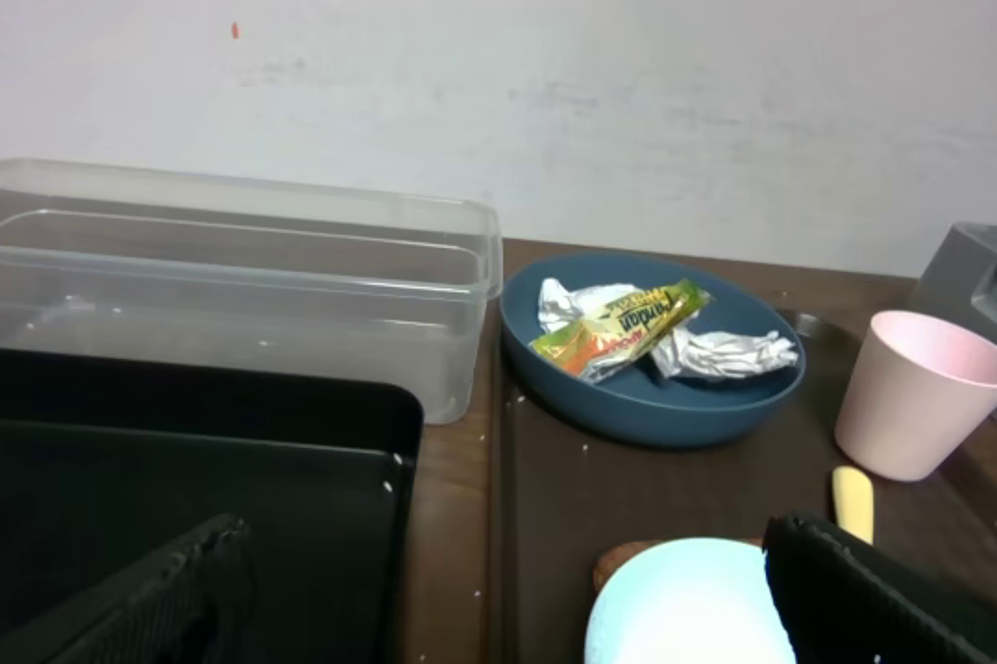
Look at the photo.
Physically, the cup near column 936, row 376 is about 99 mm in length.
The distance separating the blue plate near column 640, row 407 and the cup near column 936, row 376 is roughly 155 mm.
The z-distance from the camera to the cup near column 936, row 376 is 315 mm.
